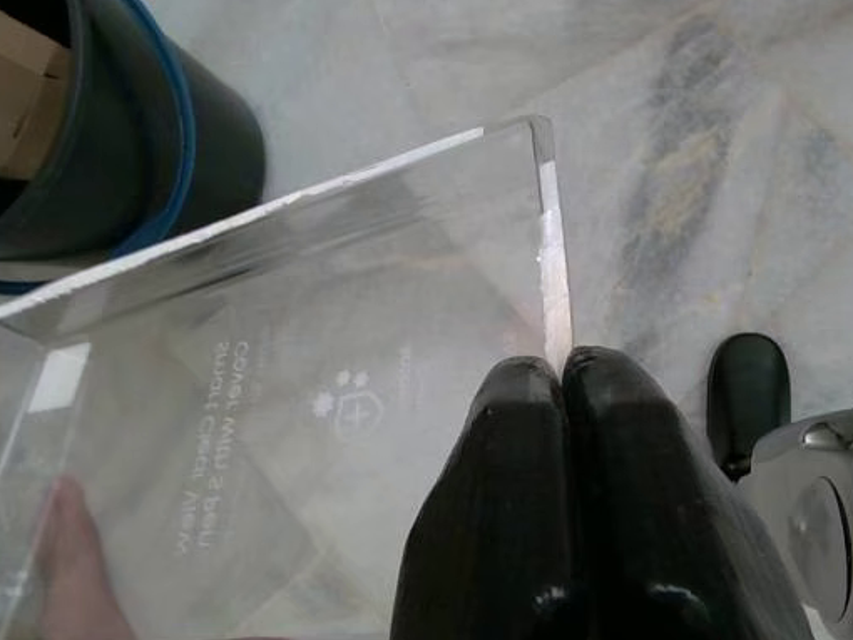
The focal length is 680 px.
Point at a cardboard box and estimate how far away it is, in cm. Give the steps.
Location: (19, 69)
Opposite edges: (19, 22), (19, 177)
Apparent size = 177 - 22 = 155 px
Physical size ≈ 13.4 cm
Depth = focal length * physical size / apparent size = 680 * 13.4 / 155 = 58.8 cm
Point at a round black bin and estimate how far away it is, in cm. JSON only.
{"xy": [129, 91], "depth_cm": 52.5}
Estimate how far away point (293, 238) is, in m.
0.150
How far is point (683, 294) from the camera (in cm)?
62.4
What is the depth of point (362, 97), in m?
0.711
